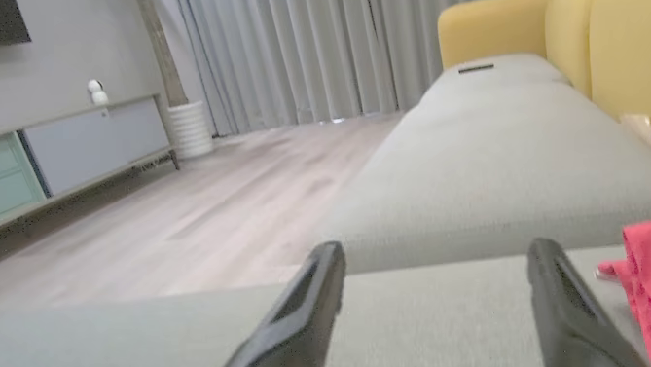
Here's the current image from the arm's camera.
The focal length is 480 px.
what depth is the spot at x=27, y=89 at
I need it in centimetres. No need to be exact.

Roughly 286 cm.

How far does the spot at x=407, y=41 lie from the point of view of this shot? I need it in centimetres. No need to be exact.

Close to 367 cm.

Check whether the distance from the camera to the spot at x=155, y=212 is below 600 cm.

Yes

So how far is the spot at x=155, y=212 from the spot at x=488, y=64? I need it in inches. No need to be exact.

roughly 66 in

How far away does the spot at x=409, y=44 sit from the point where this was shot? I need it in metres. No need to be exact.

About 3.67 m.

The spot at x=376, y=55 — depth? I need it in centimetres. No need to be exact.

The depth is 378 cm.

